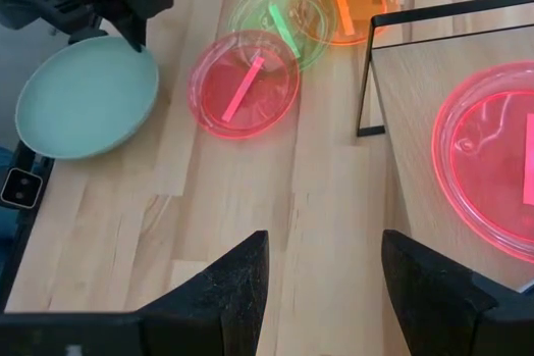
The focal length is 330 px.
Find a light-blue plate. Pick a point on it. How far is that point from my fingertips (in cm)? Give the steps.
Where the fingertips would meet: at (330, 241), depth: about 10.9 cm
Light-blue plate: at (87, 101), depth: about 47.1 cm
Ahead = object depth - fingertip depth = 47.1 - 10.9 = 36.2 cm
Right of the fingertips: about -31.4 cm
Down from the fingertips: about -13.8 cm
Straight-line distance = sqrt(ahead^2 + right^2 + down^2) = sqrt(36.2^2 + (-31.4)^2 + (-13.8)^2) = 49.9 cm
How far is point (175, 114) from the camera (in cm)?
46.1
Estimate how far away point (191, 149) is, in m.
0.442
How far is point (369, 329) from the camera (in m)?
0.355
